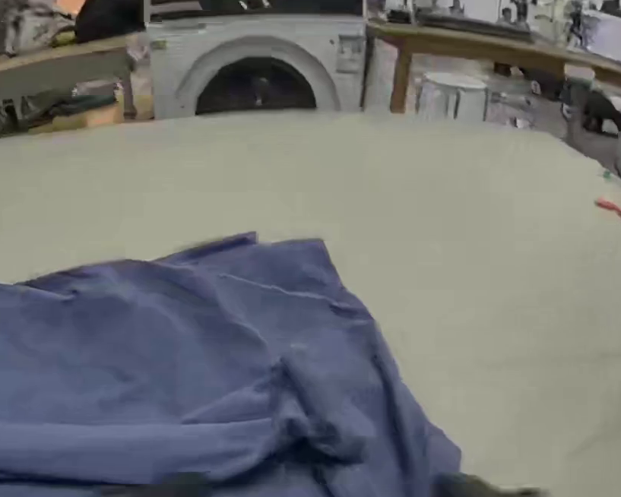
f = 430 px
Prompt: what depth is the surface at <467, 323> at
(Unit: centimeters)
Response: approx. 31.7 centimeters

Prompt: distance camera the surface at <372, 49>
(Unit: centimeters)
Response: approx. 114.7 centimeters

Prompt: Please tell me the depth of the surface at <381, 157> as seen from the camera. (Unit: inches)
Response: approx. 25.0 inches

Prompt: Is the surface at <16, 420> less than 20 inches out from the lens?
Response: yep

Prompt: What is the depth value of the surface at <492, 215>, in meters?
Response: approx. 0.483 meters

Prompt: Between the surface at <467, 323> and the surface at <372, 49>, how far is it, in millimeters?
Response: approx. 1042 millimeters

